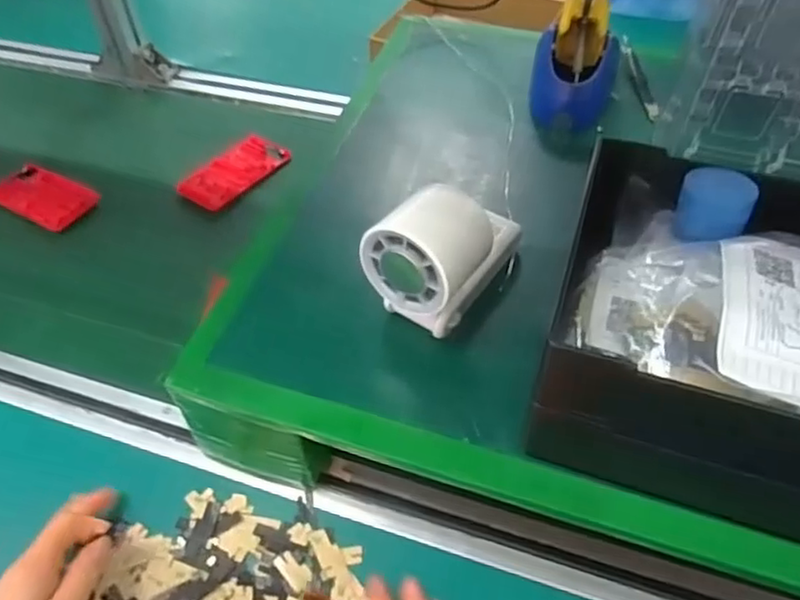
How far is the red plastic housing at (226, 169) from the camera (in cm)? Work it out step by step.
Edge pixels: (190, 203), (274, 142)
True span ≈ 11.4 cm
Span in pixels = sqrt((274 - 190)^2 + (203 - 142)^2) = 104 px
Focal length ≈ 650 px
Distance from the camera = focal length * true span / span in pixels = 650 * 11.4 / 104 = 71.2 cm
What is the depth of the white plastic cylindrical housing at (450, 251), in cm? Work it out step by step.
Edge pixels: (482, 205), (385, 309)
True span ≈ 9.3 cm
Span in pixels = sqrt((482 - 385)^2 + (309 - 205)^2) = 142 px
Distance from the camera = focal length * true span / span in pixels = 650 * 9.3 / 142 = 42.6 cm
